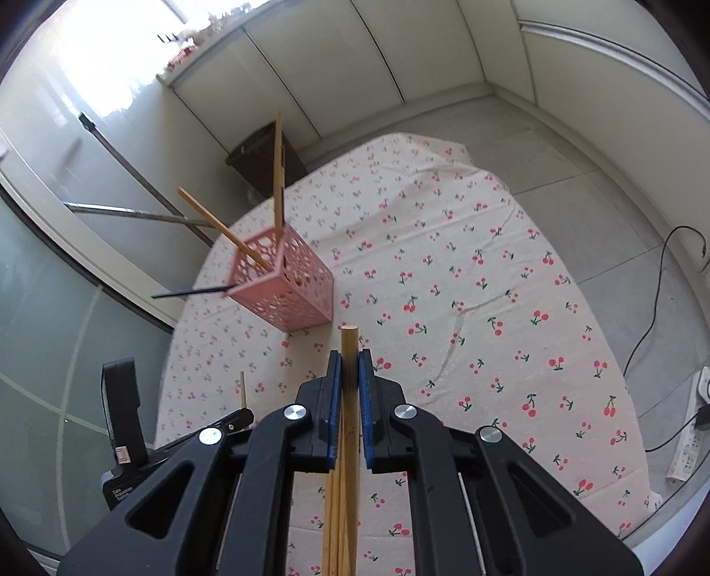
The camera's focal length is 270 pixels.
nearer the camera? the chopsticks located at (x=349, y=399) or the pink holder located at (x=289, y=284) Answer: The nearer one is the chopsticks.
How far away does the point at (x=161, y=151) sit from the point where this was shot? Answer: Roughly 692 mm.
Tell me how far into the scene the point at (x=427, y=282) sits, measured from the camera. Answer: It's roughly 273 mm from the lens.
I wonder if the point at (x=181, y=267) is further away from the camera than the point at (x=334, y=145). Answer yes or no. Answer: no
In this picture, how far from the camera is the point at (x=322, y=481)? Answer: It's 211 mm away.
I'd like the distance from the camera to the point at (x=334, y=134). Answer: Roughly 1073 mm from the viewpoint.
